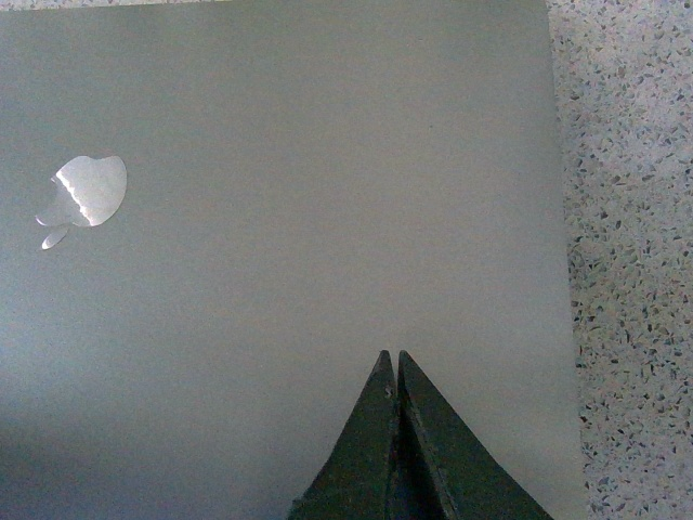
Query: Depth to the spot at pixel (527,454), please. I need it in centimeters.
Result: 11.5cm
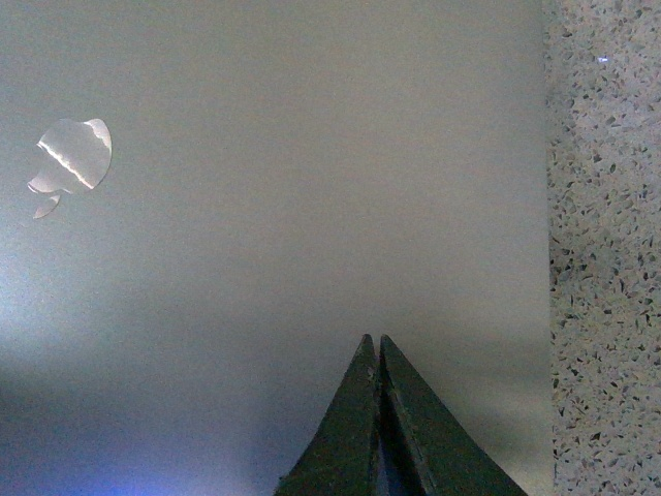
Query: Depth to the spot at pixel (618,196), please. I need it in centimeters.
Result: 14.2cm
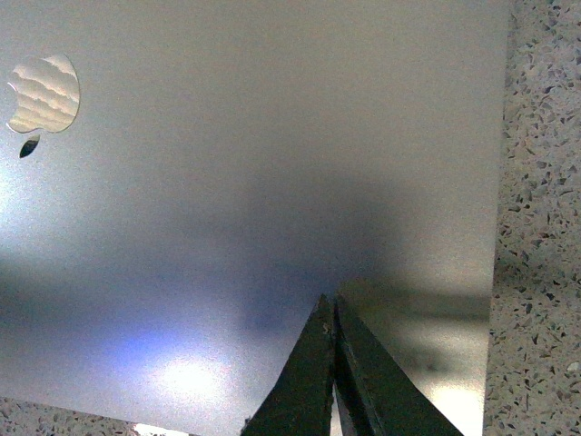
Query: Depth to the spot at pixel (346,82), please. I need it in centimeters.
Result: 10.5cm
